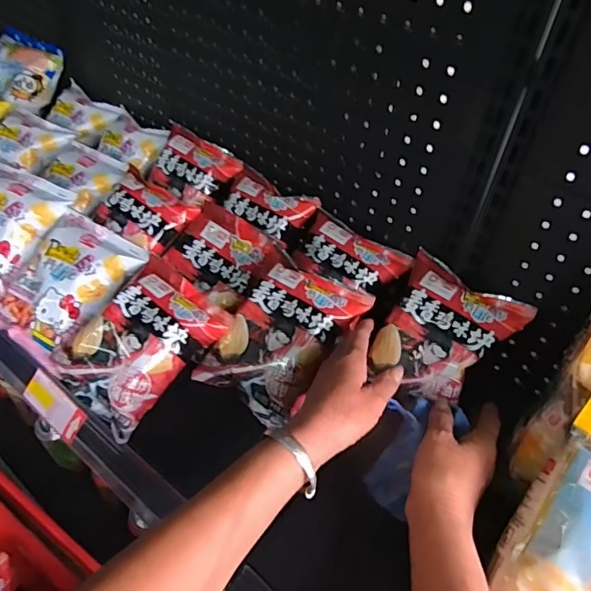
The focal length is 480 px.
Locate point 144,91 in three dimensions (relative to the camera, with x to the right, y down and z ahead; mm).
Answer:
(-226, -306, 721)

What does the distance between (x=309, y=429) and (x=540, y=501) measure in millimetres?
183

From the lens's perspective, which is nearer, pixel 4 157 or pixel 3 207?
pixel 3 207

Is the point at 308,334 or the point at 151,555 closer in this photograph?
the point at 151,555

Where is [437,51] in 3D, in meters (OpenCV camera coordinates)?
(0.125, -0.215, 0.423)

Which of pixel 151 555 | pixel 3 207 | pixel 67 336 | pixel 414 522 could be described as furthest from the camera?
pixel 3 207

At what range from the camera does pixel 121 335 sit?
504 mm

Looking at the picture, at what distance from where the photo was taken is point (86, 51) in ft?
2.53

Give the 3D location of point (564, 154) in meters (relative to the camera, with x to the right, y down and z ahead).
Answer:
(0.225, -0.118, 0.402)

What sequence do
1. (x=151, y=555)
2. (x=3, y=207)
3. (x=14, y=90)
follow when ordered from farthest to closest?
1. (x=14, y=90)
2. (x=3, y=207)
3. (x=151, y=555)

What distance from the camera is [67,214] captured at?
2.030 ft

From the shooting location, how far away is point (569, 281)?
17.96 inches

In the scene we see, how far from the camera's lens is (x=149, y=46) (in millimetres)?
660

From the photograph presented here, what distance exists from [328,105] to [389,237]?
0.548 ft

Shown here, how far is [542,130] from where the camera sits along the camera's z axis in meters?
0.41

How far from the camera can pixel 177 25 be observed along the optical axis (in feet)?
1.99

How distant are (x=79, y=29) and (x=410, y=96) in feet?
1.92

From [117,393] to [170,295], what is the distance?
0.12 m

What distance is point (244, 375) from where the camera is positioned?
20.10 inches

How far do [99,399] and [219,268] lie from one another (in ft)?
0.68

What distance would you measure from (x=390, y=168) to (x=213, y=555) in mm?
404

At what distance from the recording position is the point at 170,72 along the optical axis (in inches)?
26.06

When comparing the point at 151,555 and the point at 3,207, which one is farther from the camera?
the point at 3,207
